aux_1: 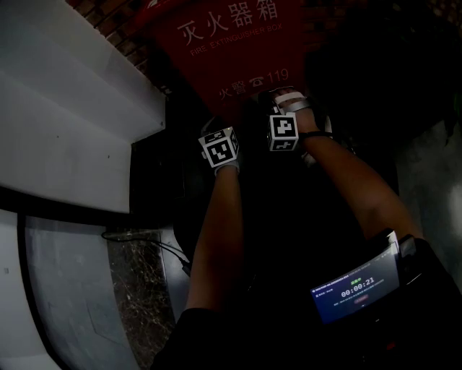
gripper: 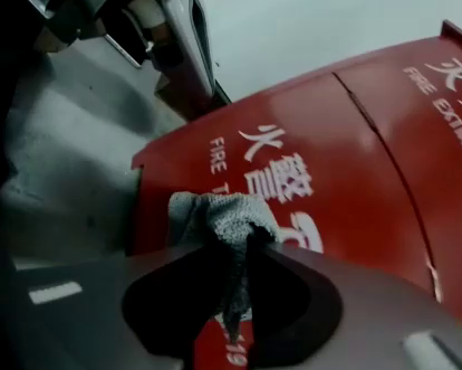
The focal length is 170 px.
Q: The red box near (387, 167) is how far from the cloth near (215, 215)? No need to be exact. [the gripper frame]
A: Approximately 14cm
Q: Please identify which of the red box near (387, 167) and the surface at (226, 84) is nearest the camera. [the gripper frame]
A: The red box near (387, 167)
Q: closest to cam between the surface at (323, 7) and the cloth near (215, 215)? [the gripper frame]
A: The cloth near (215, 215)
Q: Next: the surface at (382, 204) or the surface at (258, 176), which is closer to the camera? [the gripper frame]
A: The surface at (382, 204)
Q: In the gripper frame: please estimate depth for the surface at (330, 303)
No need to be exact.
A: Approximately 4cm
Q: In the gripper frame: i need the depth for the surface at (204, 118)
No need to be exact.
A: Approximately 23cm
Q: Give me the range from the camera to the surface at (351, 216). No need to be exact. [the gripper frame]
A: Approximately 11cm
